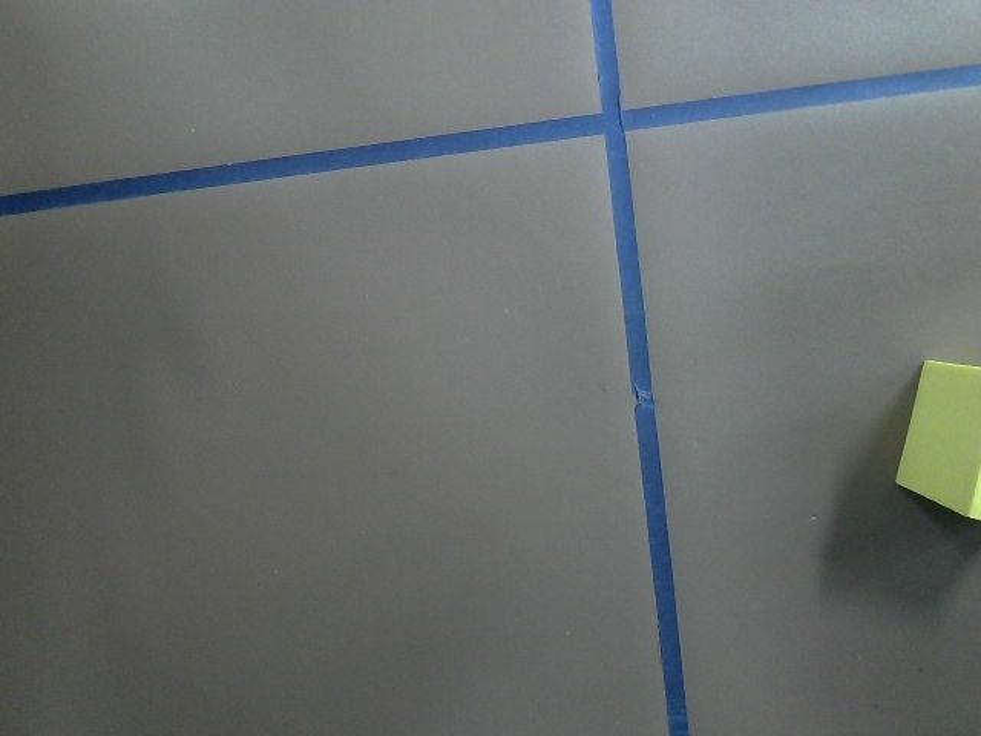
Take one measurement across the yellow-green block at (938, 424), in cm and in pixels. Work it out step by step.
Physical span ≈ 6.8 cm
Edges: (938, 361), (938, 503)
Apparent span = 503 - 361 = 142 px
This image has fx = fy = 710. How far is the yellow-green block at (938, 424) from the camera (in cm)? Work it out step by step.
Distance from the camera = focal length * physical span / apparent span = 710 * 6.8 / 142 = 34.0 cm
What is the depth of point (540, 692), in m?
0.366
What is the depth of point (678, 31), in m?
0.340
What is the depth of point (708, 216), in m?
0.345
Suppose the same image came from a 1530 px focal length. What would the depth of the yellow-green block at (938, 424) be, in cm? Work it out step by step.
Distance from the camera = focal length * physical span / apparent span = 1530 * 6.8 / 142 = 73.3 cm
